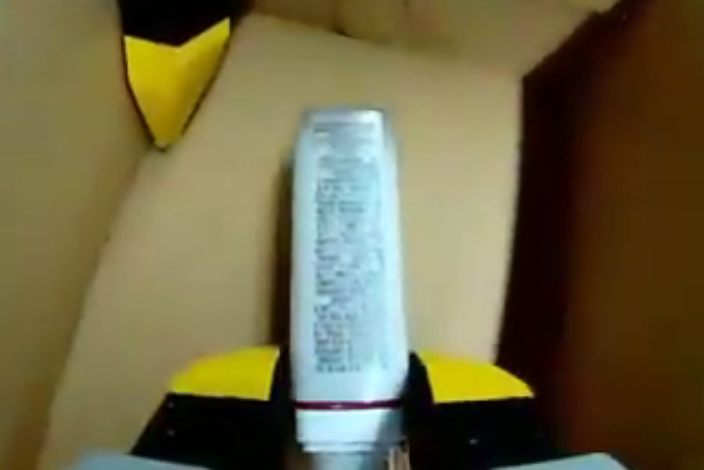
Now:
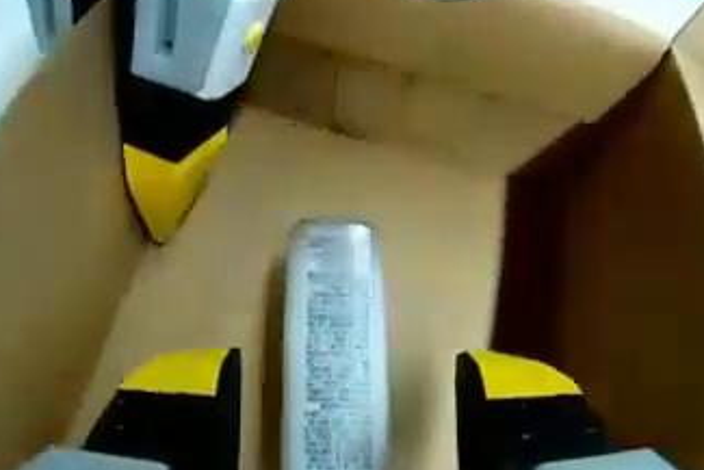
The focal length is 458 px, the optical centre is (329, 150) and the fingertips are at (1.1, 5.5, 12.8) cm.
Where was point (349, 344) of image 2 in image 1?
[360, 231]
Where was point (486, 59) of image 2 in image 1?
out of view
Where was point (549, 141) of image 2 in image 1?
[562, 38]
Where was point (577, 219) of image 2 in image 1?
[595, 118]
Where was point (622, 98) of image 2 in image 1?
out of view
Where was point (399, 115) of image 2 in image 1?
[407, 12]
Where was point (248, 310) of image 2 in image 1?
[256, 211]
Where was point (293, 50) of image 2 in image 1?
out of view
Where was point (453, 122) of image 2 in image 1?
[462, 17]
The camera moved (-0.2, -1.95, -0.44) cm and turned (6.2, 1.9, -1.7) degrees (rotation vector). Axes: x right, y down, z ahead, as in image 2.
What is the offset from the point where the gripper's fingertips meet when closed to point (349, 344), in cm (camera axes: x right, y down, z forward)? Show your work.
In image 1: (360, 231)
Lens distortion: too large to triangulate
Estimated depth ≈ 11.4 cm
Right of the camera ≈ 0.5 cm
Down from the camera ≈ 5.2 cm
Offset = (right, down, depth) - fingertips = (0.5, 5.2, 11.4) - (1.1, 5.5, 12.8) = (-0.6, -0.3, -1.4) cm
Between the fingers? yes
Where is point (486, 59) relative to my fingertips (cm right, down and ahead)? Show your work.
In image 1: out of view, so can't triangulate
Estimated depth ≈ 13.8 cm
Right of the camera ≈ 5.0 cm
Down from the camera ≈ -2.9 cm
Offset = (right, down, depth) - fingertips = (5.0, -2.9, 13.8) - (1.1, 5.5, 12.8) = (3.9, -8.4, 1.0) cm
Between the fingers? no
